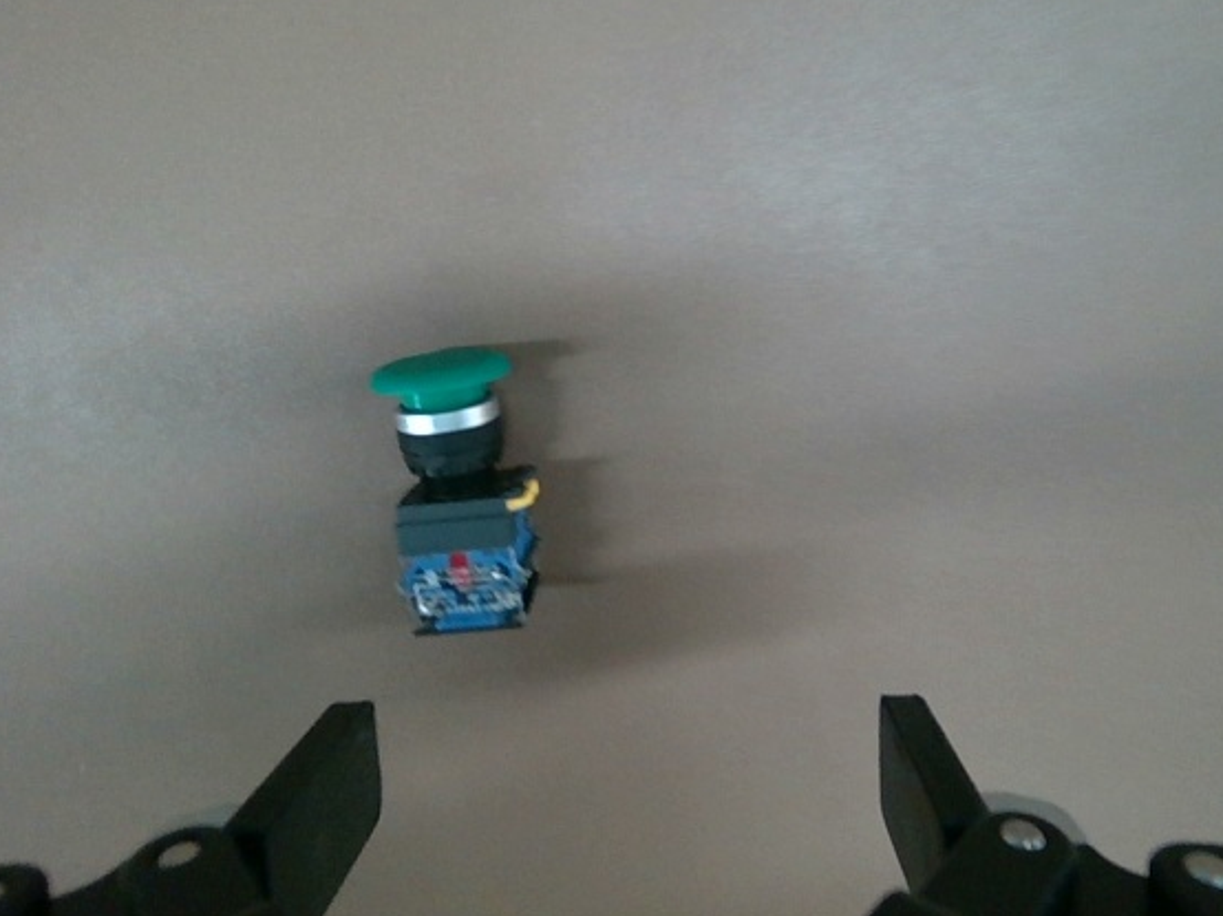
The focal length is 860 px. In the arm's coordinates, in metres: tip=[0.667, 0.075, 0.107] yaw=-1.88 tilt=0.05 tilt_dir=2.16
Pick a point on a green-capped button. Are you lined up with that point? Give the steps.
Green-capped button: pixel (447, 378)
Going straight down, the gripper lands at: (660, 529)
Error right in the picture ~ -0.060 m
Error up in the picture ~ 0.053 m
Picture right, in the arm's axes = (cos(yaw), sin(yaw)) = (cos(-1.88), sin(-1.88)) = (-0.304, -0.953)
Picture up, in the arm's axes = (-sin(yaw), cos(yaw)) = (0.953, -0.304)
Move = error right * picture right + error up * picture up = -0.060 * (-0.304, -0.953) + 0.053 * (0.953, -0.304) = (0.069, 0.041) m
Goal = tip + move = (0.667, 0.075) + (0.069, 0.041) = (0.736, 0.116) m
Distance to move = sqrt(0.069**2 + 0.041**2) = 0.080 m
Lined up (within 0.02 m)? 0.080 >= 0.02, so no
